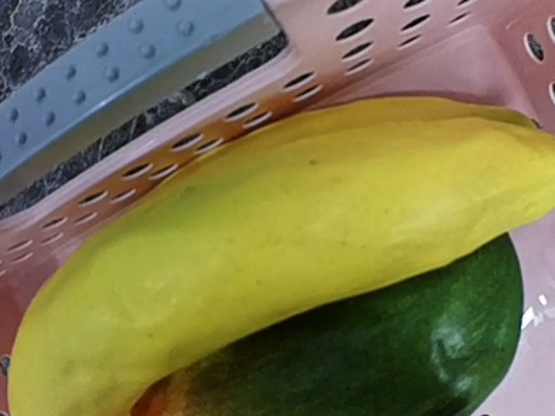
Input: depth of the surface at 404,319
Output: Roughly 9.5 centimetres.
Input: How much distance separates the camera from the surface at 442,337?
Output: Roughly 9.4 centimetres.
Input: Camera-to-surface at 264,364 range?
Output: Roughly 10.2 centimetres.
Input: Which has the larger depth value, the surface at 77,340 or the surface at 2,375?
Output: The surface at 2,375.
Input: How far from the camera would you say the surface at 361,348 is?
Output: Roughly 9.6 centimetres.
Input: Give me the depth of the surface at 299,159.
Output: Roughly 8.4 centimetres.
